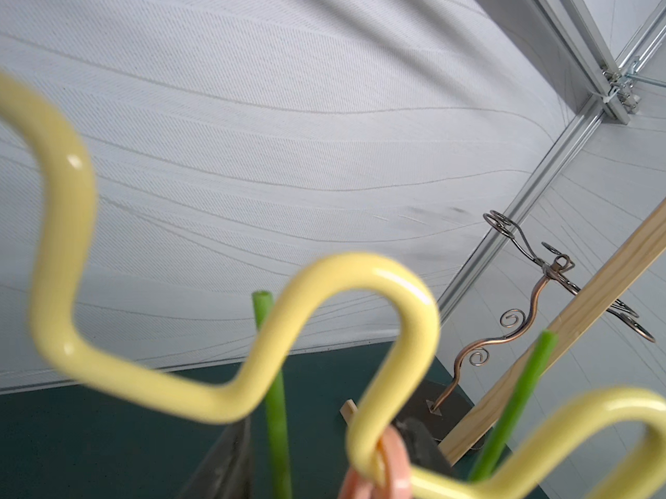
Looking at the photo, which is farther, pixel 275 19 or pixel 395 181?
pixel 395 181

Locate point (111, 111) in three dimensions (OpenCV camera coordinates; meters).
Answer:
(-0.176, -0.103, 0.275)

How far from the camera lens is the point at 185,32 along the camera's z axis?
0.877ft

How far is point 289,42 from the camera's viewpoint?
31.0 cm

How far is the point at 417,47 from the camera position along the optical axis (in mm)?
378

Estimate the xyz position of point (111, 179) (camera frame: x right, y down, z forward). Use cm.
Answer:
(-19.5, -5.8, 30.6)

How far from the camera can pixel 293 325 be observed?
0.078 m

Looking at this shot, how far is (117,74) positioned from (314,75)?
0.170m

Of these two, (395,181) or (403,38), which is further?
(395,181)

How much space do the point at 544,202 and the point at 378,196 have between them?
40.9 cm

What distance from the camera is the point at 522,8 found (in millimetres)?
420

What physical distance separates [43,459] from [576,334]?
0.508 metres

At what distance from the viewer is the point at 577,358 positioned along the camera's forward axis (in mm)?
642

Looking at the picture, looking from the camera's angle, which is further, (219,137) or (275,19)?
(219,137)

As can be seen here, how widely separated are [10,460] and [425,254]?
1.998ft

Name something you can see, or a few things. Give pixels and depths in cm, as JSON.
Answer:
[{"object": "pink clothespin", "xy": [394, 475], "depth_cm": 7.2}]

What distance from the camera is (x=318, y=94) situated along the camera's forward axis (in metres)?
0.356

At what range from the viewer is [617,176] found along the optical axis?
0.622 metres
